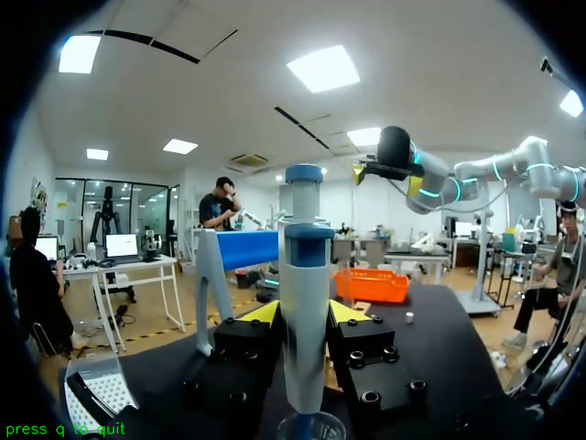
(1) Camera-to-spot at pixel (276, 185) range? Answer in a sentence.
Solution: From the lens, the spot at pixel (276, 185) is about 22.3 feet away.
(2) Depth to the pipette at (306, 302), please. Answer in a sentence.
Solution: Relative to the camera, the pipette at (306, 302) sits at a depth of 0.3 feet.
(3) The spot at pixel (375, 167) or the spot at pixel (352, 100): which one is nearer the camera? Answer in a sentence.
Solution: Looking at the spot at pixel (375, 167) and the spot at pixel (352, 100), what sits nearer the lens is the spot at pixel (375, 167).
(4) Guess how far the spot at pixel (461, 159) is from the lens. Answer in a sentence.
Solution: The spot at pixel (461, 159) has a depth from the camera of 10.0 feet.
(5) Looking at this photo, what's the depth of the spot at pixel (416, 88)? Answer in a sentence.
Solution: Measured from the camera, the spot at pixel (416, 88) is 5.1 feet away.
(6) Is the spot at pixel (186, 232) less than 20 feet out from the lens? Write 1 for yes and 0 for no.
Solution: 1
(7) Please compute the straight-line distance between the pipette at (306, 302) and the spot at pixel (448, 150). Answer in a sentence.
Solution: The pipette at (306, 302) and the spot at pixel (448, 150) sit about 14.5 feet from each other.
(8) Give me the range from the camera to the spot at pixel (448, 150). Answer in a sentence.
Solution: From the look of it, the spot at pixel (448, 150) is 9.6 feet from the camera.
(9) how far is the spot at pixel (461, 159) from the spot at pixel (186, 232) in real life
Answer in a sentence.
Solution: The Euclidean distance from the spot at pixel (186, 232) to the spot at pixel (461, 159) measures 22.1 feet.
